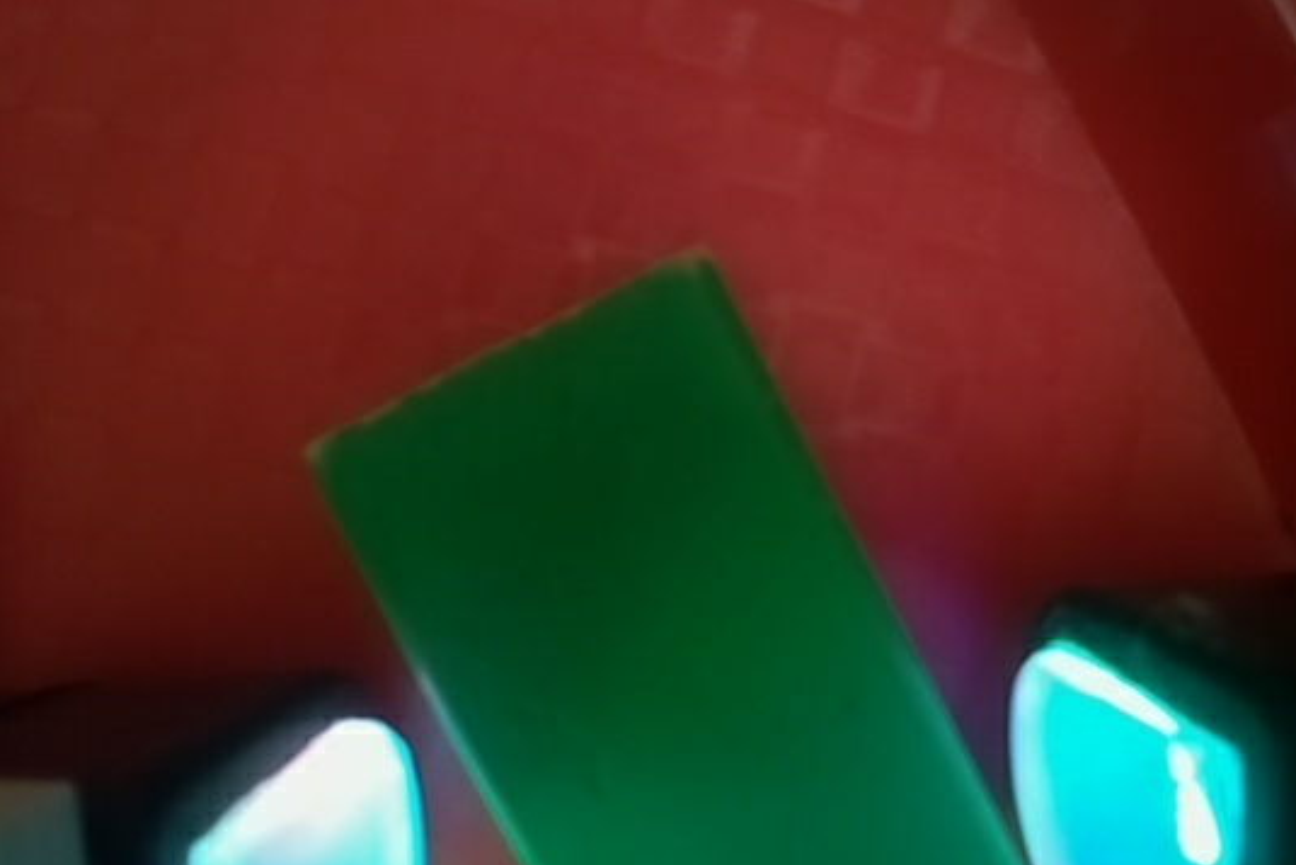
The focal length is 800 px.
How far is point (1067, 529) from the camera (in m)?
0.065
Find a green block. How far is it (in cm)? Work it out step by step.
Location: (623, 582)
Opposite edges: (501, 823), (896, 615)
Size in pixels = √((896 − 501)² + (823 − 615)²) = 446 px
True size ≈ 3.0 cm
Distance from the camera = focal length × true size / size in pixels = 800 × 3.0 / 446 = 5.4 cm
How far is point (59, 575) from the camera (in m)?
0.060
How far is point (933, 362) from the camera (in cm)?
6.4
